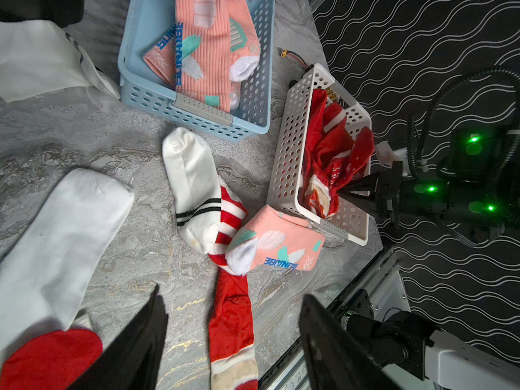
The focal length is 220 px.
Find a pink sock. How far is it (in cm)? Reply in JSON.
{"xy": [203, 27], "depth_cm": 32.8}
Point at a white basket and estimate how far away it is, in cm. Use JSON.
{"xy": [283, 202], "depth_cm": 36.3}
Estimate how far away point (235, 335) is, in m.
0.32
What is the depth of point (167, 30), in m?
0.35
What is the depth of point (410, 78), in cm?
52.3
